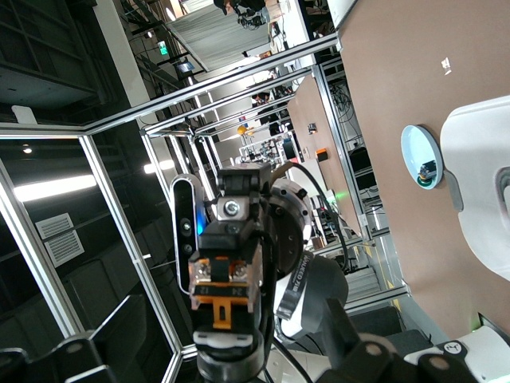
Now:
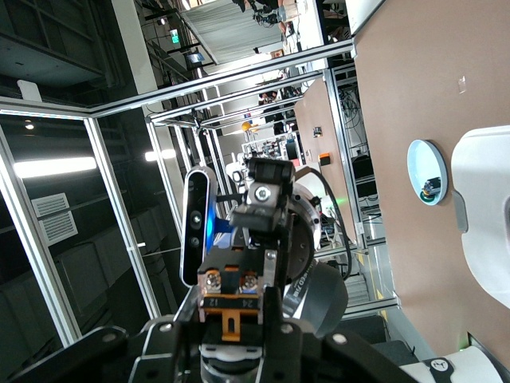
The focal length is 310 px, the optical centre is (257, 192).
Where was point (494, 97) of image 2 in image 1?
[478, 75]
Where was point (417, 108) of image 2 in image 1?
[406, 94]
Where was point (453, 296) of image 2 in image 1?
[460, 278]
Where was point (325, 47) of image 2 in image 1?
[311, 43]
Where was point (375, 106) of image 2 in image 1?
[365, 97]
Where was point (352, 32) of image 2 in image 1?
[335, 26]
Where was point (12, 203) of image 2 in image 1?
[15, 228]
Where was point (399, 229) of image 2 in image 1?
[401, 216]
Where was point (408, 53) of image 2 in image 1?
[391, 40]
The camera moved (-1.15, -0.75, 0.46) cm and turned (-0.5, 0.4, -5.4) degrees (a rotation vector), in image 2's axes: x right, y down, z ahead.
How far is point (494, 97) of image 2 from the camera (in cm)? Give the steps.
In image 1: (478, 75)
Lens distortion: small
With the camera's turn undone = (478, 75) rotated by (0.5, -0.4, 5.4) degrees = (486, 94)
Parallax in x = 486 - 494 = -8 px, too small to triangulate
Depth by eye: about 55.2 cm
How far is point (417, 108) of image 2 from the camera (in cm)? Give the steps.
In image 1: (406, 94)
Lens distortion: small
With the camera's turn undone = (406, 94) rotated by (0.5, -0.4, 5.4) degrees = (412, 106)
Parallax in x = 412 - 417 = -5 px, too small to triangulate
Depth by eye: about 84.2 cm
